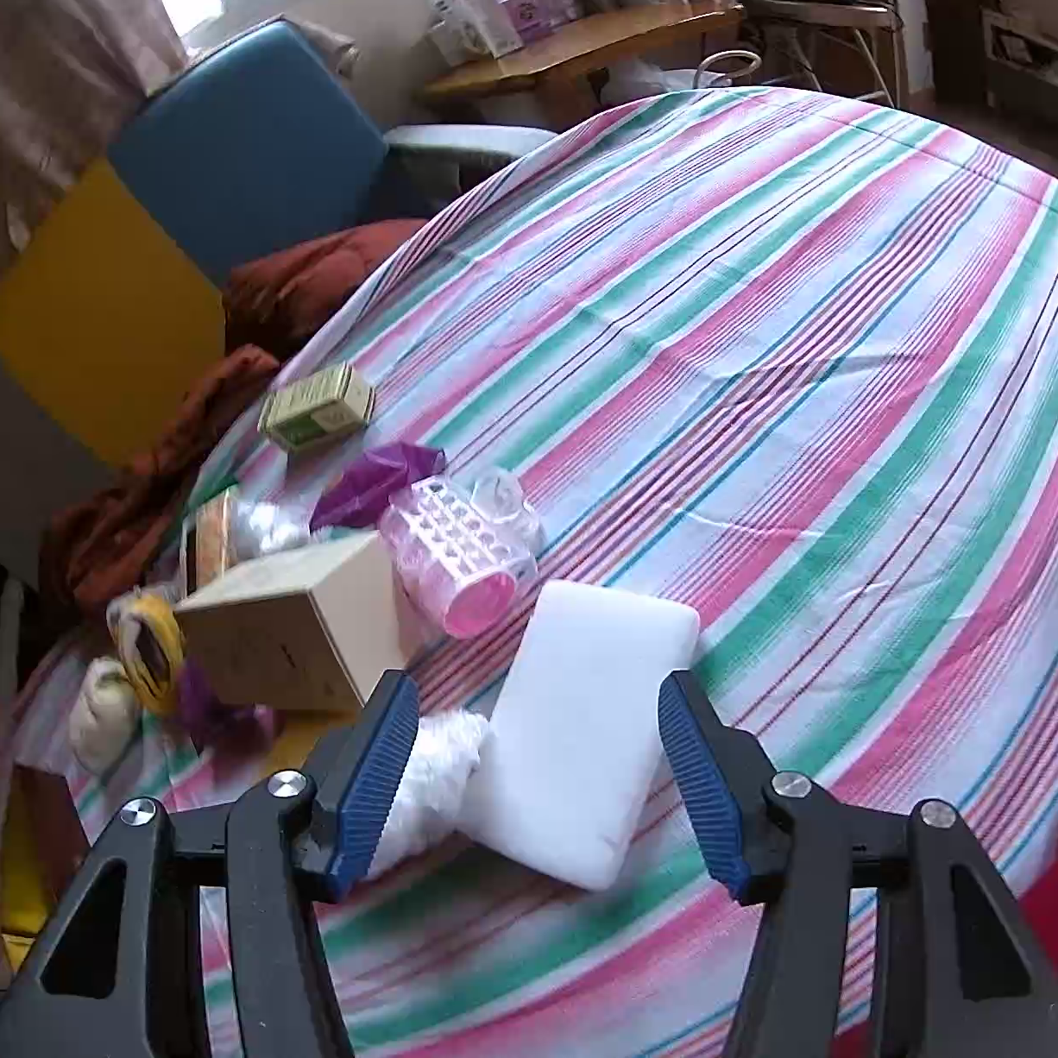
### If a banner gradually covered the image from the bottom up, which of the white foam block at (x=583, y=729) or the pink perforated cup would be hidden first?
the white foam block

### A scanner reads this picture one horizontal line at a time, beginning with the bottom line. Which of the white foam block at (x=583, y=729) or the pink perforated cup does it reach first?
the white foam block

### Want the green carton at (x=316, y=412) farther from the image centre? Push it from which side, left or right?
right

